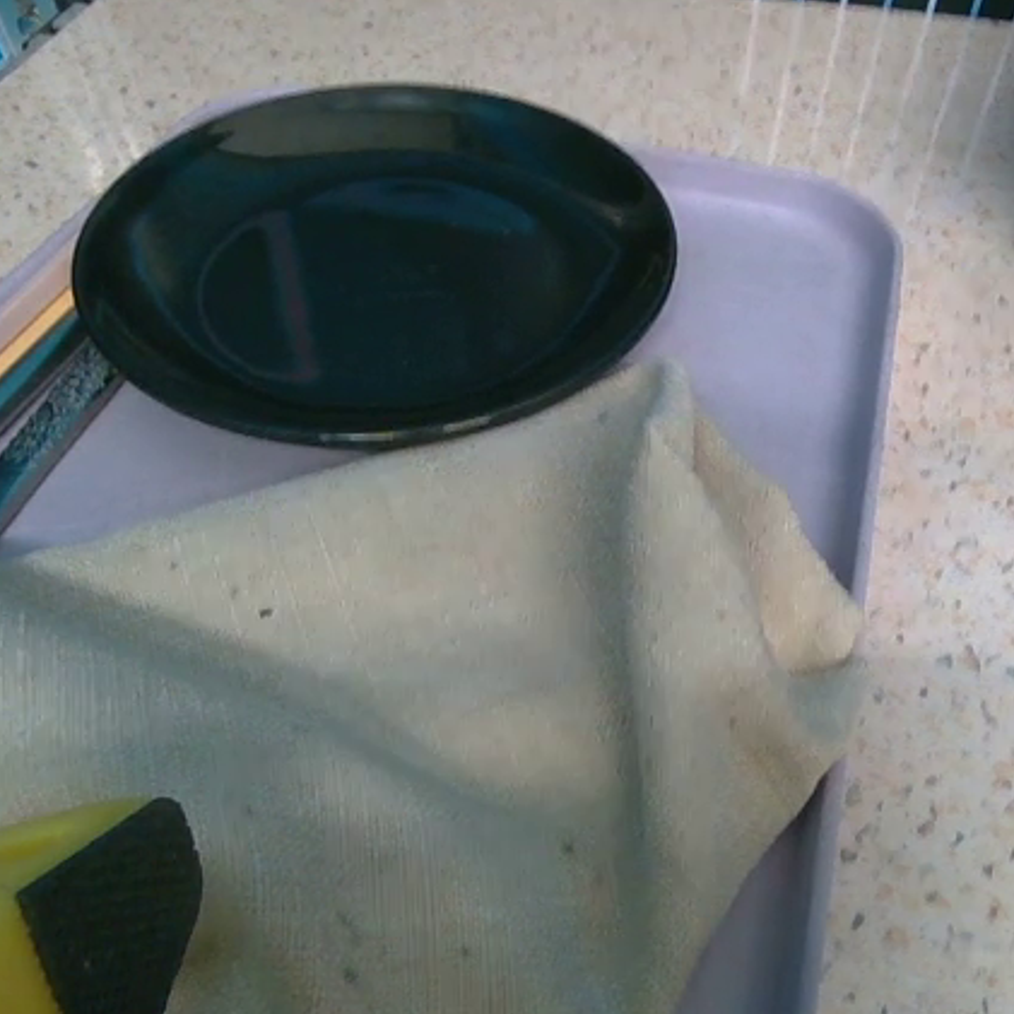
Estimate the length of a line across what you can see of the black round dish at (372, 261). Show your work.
Physical span ~ 14.7 cm
Edges: (71, 267), (673, 267)
Apparent span = 673 - 71 = 602 px
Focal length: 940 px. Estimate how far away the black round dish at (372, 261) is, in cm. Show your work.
Distance from the camera = focal length * physical span / apparent span = 940 * 14.7 / 602 = 23.0 cm
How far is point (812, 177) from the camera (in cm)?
28.7
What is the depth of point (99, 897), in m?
0.08
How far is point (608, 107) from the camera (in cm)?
33.5
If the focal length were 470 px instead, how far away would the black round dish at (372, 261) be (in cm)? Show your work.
Distance from the camera = focal length * physical span / apparent span = 470 * 14.7 / 602 = 11.5 cm
